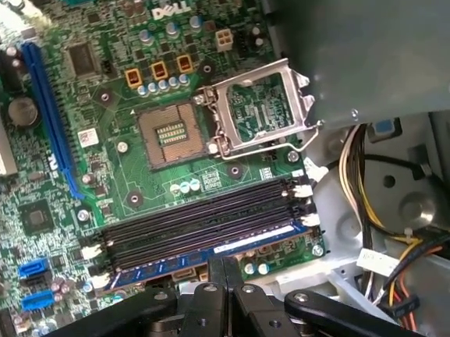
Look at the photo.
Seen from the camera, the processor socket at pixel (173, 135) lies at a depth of 8.7in.
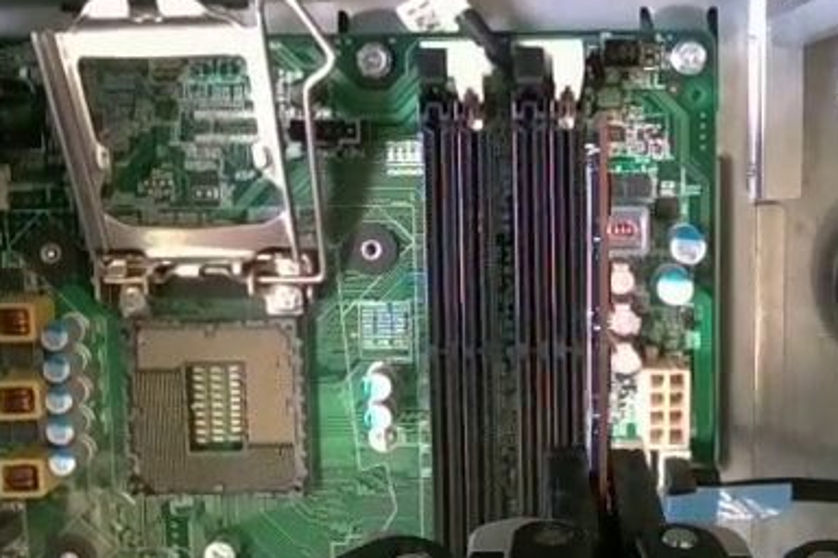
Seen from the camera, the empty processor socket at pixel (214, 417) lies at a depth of 8.0in.
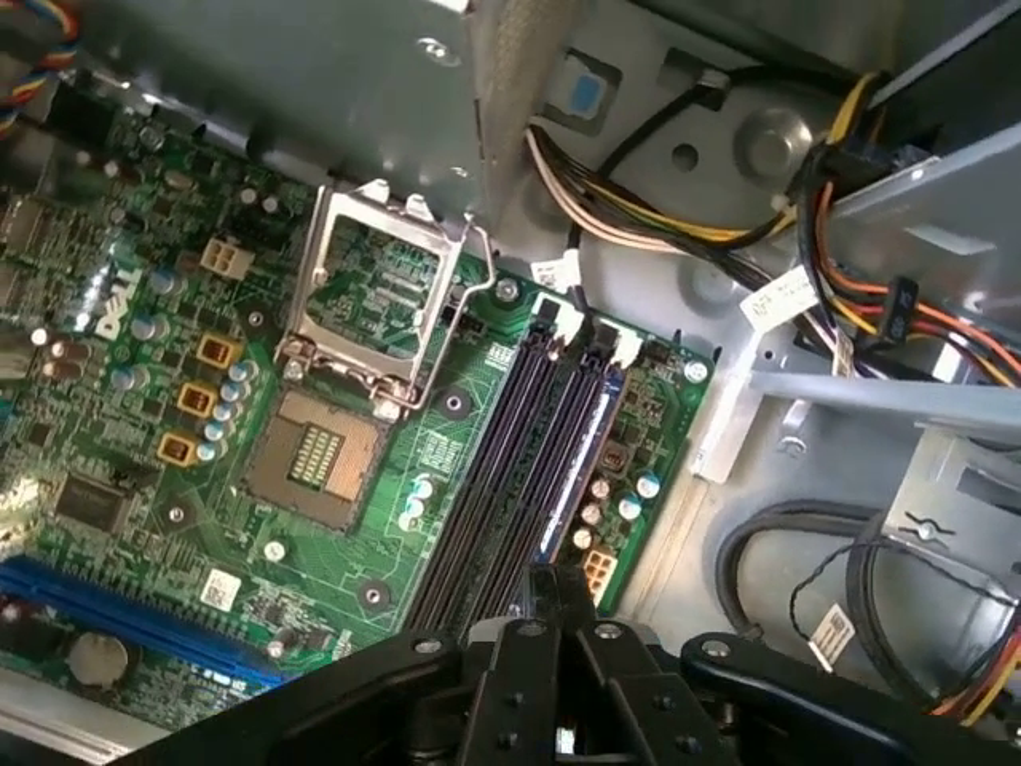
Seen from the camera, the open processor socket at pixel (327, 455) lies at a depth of 8.7in.
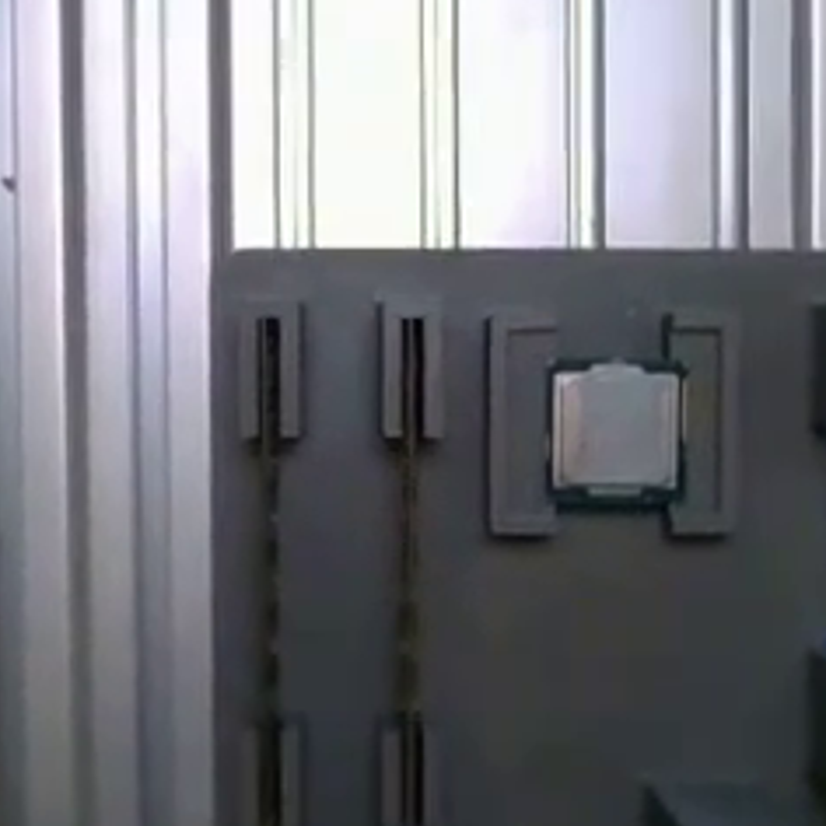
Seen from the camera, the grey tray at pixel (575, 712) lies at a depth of 14.6in.
